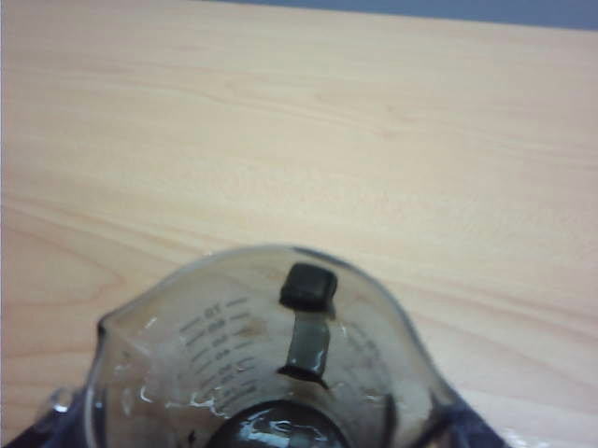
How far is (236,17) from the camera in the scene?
1.376ft

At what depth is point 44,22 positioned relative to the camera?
1.327ft

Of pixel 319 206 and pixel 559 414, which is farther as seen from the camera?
pixel 319 206

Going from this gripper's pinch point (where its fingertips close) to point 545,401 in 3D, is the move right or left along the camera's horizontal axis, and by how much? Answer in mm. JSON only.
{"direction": "right", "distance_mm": 84}

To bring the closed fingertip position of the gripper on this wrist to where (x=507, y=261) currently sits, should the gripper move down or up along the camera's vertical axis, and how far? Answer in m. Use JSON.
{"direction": "up", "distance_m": 0.021}

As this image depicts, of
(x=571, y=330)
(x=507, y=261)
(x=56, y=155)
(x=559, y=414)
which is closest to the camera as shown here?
(x=559, y=414)

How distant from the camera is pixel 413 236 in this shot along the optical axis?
188 millimetres

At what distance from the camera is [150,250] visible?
7.11 inches

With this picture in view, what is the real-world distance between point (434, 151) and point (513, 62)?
0.159 metres

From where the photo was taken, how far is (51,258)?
0.581 ft

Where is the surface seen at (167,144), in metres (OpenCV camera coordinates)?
(-0.078, -0.045, 0.244)

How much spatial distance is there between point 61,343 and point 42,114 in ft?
0.600

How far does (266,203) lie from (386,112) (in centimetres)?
11.6

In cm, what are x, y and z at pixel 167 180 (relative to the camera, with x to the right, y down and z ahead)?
(-7.0, -2.2, 21.7)

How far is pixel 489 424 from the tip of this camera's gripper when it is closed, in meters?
0.075

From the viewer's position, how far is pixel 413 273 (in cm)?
17.2

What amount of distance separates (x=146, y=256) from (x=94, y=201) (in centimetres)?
5.0

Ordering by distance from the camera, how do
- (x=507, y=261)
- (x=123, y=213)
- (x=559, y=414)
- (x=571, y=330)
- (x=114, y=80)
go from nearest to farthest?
(x=559, y=414), (x=571, y=330), (x=507, y=261), (x=123, y=213), (x=114, y=80)

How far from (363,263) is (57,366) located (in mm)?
116

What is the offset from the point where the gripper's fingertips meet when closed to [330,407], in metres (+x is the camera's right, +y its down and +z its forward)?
(0.017, 0.021, 0.039)

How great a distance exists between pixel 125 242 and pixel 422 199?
13.8 cm

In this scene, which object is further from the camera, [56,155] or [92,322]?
[56,155]

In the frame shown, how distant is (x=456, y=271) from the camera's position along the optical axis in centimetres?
17.3

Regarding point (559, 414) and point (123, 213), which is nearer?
point (559, 414)

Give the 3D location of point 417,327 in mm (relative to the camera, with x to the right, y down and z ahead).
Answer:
(40, 38, 153)

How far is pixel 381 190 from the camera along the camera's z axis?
0.696 feet

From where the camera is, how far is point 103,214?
198mm
